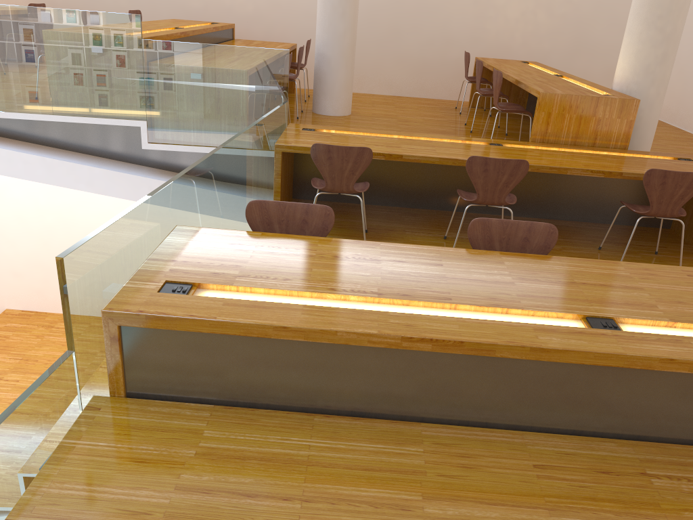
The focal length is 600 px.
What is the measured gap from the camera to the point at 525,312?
203cm

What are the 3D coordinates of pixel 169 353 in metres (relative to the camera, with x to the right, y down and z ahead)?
(-0.55, 0.29, 1.88)

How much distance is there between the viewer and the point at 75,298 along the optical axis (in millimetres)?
1846

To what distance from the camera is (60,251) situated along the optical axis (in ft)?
30.5

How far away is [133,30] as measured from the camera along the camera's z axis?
4.41m

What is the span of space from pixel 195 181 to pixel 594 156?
2.99m

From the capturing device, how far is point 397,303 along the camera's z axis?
2.03 m

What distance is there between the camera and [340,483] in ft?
5.45

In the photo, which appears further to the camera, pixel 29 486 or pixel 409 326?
pixel 409 326

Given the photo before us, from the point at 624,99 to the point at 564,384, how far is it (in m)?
3.44

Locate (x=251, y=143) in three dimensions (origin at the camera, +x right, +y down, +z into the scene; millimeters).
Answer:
(-585, -719, 3695)

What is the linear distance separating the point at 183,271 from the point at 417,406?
927mm

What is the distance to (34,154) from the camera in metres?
4.72

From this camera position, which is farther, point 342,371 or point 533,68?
point 533,68

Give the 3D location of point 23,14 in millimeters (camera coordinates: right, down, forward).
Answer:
(-2335, -1772, 4336)

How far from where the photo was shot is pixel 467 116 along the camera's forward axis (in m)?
6.41

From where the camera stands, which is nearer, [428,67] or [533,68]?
[533,68]

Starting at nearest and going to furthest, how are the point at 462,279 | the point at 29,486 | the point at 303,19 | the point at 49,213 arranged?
the point at 29,486, the point at 462,279, the point at 303,19, the point at 49,213

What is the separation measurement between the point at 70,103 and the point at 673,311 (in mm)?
4329

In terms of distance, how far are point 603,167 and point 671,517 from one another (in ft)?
9.48

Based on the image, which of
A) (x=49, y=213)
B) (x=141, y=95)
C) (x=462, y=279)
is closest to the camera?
(x=462, y=279)

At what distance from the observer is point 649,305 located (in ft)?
6.96

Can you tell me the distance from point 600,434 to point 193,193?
6.40 feet
